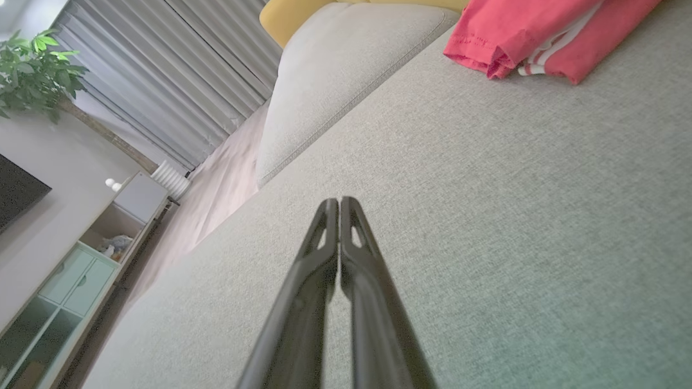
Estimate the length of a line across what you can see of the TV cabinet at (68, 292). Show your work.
Real size ≈ 36.9 cm
Opposite edges: (48, 276), (97, 316)
Size in pixels = √((97 - 48)² + (316 - 276)²) = 63 px
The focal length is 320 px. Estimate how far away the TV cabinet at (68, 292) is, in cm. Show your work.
Depth = focal length · real size / size in pixels = 320 · 36.9 / 63 = 187.4 cm
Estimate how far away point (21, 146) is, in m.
2.500
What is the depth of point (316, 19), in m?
2.004
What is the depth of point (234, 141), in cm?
330.1
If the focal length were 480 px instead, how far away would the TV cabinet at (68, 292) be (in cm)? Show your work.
Depth = focal length · real size / size in pixels = 480 · 36.9 / 63 = 281.1 cm
